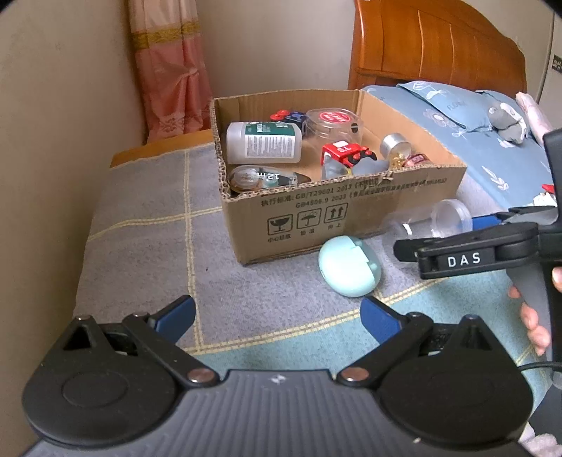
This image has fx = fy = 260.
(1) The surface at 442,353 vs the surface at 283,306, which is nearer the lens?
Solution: surface at 442,353
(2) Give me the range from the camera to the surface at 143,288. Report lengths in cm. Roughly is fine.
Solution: 21
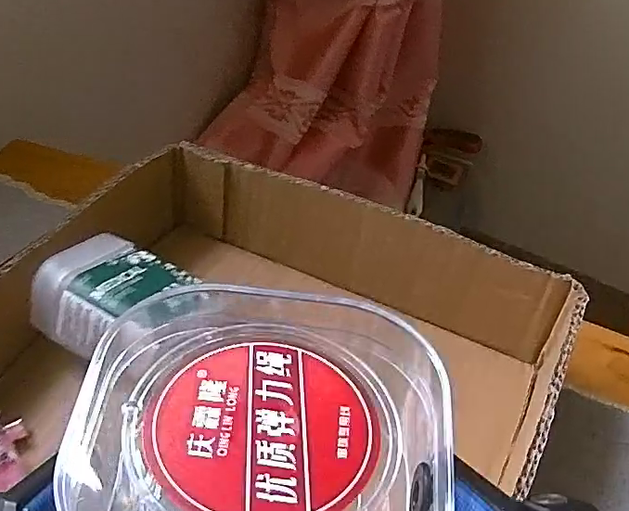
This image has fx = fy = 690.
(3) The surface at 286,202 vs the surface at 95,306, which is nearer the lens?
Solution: surface at 95,306
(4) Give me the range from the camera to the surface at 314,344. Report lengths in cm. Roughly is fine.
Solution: 13
